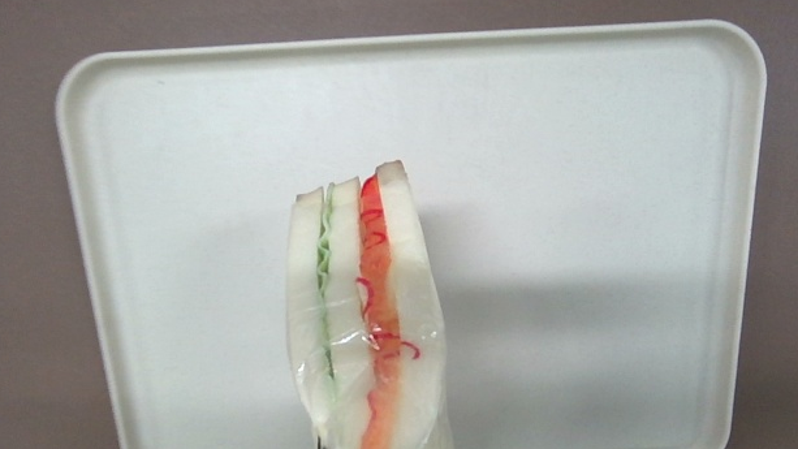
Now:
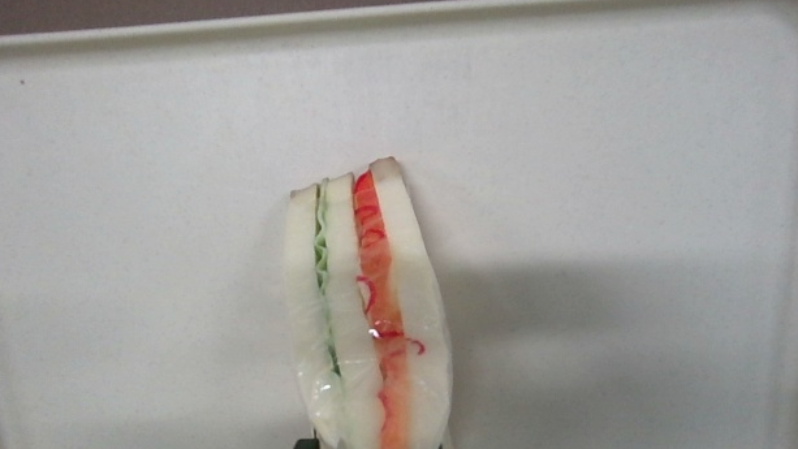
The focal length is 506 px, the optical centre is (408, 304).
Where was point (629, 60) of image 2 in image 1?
[603, 75]
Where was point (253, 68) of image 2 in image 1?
[331, 74]
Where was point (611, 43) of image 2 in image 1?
[590, 63]
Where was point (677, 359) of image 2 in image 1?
[636, 298]
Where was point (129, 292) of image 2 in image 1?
[230, 237]
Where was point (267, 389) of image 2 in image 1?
hidden
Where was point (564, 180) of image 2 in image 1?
[554, 161]
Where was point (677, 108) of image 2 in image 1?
[637, 111]
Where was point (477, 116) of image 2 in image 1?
[492, 113]
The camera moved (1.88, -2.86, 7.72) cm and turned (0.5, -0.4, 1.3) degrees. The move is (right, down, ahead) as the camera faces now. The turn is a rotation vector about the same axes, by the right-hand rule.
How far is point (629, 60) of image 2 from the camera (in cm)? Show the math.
Same point in image 1: (603, 75)
Lens distortion: small
Without the rotation = (603, 75) rotated by (-0.5, 0.4, -1.3) degrees = (601, 75)
Parallax in x = 601 − 629 = -28 px
Pixels from centre = 601 − 408 = 193 px
Depth = (focal length × move right − pixels from centre × move ahead) / parallax = (506 × 1.88 − 193 × 7.72) / (-28) = (951.28 − 1489.96) / (-28) = -538.68 / (-28) = 19.2 cm
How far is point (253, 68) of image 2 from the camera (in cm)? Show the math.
Same point in image 1: (331, 74)
Lens distortion: small
Without the rotation = (331, 74) rotated by (-0.5, 0.4, -1.3) degrees = (330, 81)
Parallax in x = 330 − 253 = 77 px
Pixels from centre = 330 − 408 = -78 px
Depth = (focal length × move right − pixels from centre × move ahead) / parallax = (506 × 1.88 − (-78) × 7.72) / 77 = (951.28 − (-602.16)) / 77 = 1553.44 / 77 = 20.2 cm
